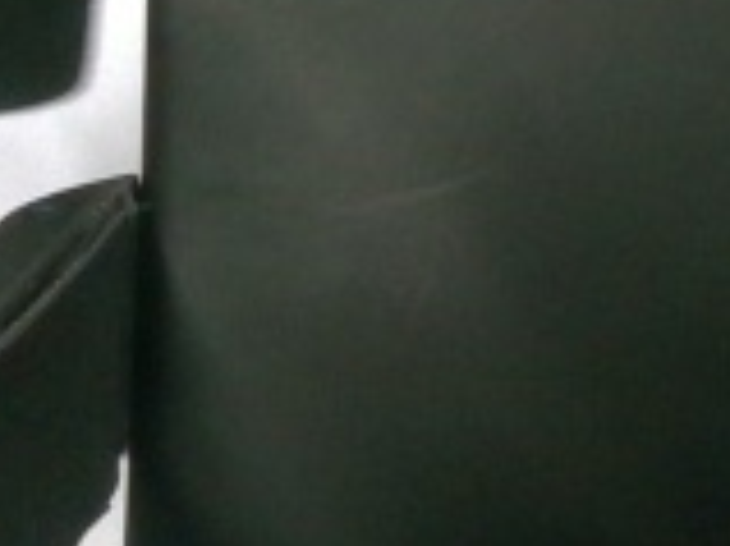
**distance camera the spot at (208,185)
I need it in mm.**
About 83mm.

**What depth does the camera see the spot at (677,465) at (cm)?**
About 8cm.

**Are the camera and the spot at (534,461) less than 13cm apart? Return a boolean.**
True

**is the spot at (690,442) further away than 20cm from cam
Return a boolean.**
False

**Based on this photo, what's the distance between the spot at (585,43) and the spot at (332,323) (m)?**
About 0.03m.

